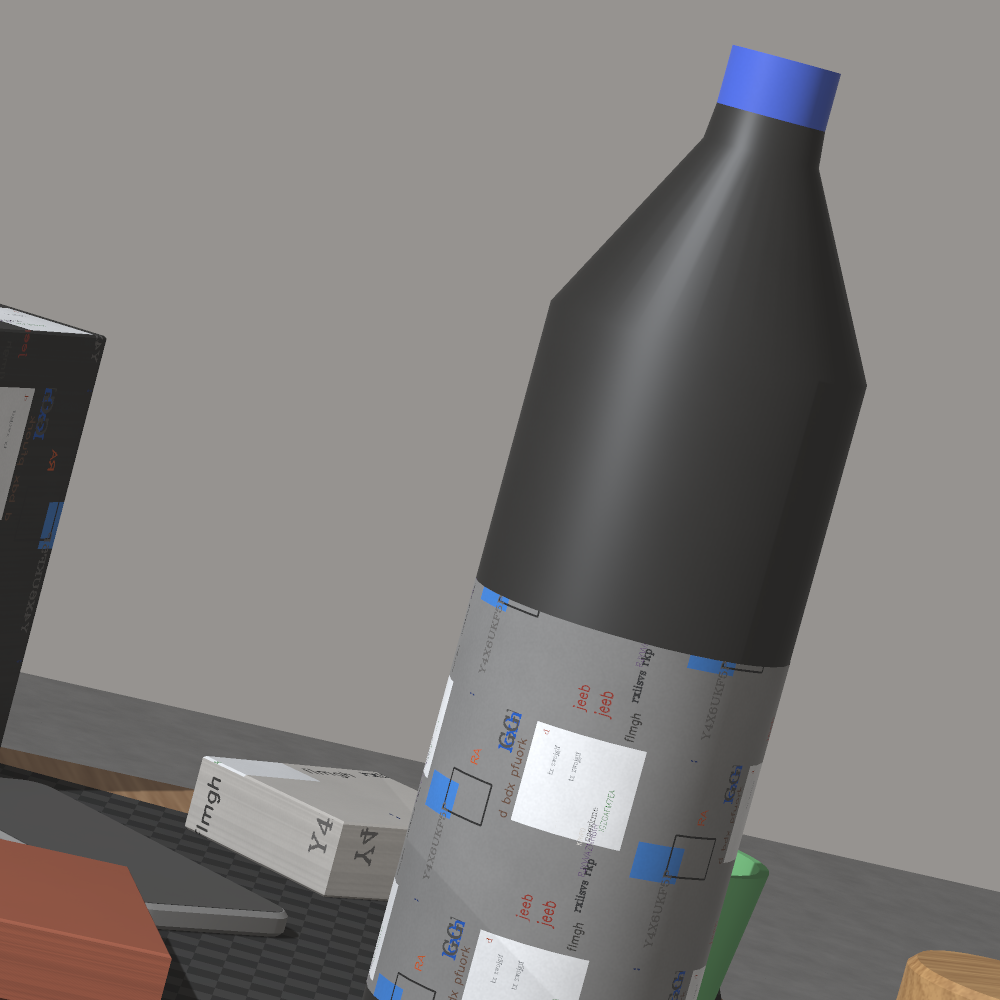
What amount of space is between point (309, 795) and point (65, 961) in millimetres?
291

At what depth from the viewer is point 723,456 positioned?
1159 millimetres

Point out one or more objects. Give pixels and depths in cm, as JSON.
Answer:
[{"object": "bottle", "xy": [640, 582], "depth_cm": 116.2}, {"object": "box", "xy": [306, 822], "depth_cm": 152.2}]

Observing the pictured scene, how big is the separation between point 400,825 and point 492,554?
35.5cm

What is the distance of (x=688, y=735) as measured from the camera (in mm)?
1170

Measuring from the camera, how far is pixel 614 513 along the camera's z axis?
116.2 centimetres

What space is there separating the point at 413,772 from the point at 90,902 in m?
4.661

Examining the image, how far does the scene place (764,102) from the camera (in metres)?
1.177

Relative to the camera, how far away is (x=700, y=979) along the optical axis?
1.207m

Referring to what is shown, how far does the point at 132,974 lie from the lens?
1.261m

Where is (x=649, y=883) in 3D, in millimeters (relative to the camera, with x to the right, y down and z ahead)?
(39, 101, 1175)

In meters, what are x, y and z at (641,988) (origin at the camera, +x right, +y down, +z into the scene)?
(0.037, 0.129, 1.181)

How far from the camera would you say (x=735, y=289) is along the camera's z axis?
116.2cm

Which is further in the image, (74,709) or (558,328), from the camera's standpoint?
(74,709)

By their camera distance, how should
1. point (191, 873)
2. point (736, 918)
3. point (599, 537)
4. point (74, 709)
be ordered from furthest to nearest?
1. point (74, 709)
2. point (191, 873)
3. point (736, 918)
4. point (599, 537)

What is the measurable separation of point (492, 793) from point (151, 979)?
142mm

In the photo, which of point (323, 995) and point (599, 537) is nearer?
point (599, 537)

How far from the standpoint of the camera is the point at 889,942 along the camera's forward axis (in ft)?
18.563
